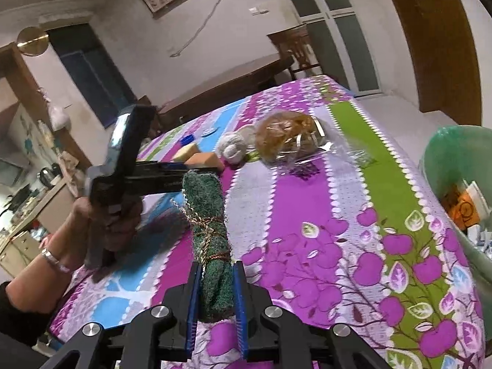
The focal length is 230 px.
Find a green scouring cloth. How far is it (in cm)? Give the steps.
Location: (202, 190)
Edges: (193, 247), (228, 243)
Size in the image = sqrt((228 - 193)**2 + (247 - 243)**2) = 35 px
Physical size ~ 2.0 cm
Depth = focal length * physical size / size in the image = 230 * 2.0 / 35 = 13.1 cm
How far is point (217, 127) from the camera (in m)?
0.536
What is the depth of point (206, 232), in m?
0.122
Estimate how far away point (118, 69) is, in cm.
216.9
